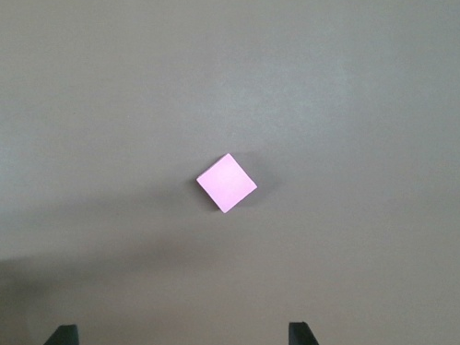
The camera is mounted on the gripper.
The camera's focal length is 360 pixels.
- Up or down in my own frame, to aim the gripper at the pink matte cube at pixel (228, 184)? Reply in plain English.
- Go up.
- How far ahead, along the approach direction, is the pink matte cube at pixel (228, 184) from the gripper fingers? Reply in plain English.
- About 34.2 centimeters, forward only.
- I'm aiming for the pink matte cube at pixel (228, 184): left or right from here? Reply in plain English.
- Right, no doubt.
